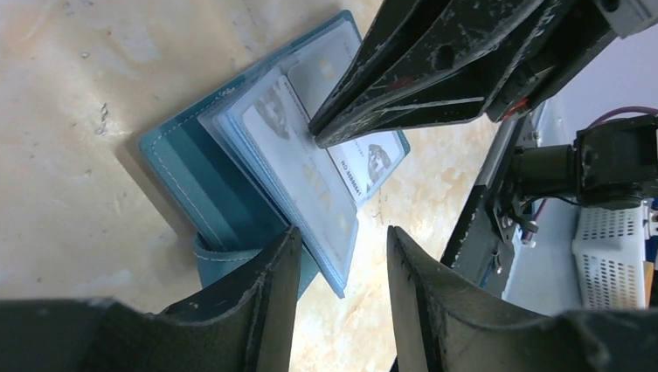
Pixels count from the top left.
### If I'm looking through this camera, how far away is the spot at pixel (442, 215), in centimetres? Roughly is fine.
around 33 cm

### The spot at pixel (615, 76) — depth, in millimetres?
around 614 mm

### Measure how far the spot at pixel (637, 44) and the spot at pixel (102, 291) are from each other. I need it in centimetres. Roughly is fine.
around 76 cm

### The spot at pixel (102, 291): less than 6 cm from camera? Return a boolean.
false

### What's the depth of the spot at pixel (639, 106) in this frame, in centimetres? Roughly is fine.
around 62 cm

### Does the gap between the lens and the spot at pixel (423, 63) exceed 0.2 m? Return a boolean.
false

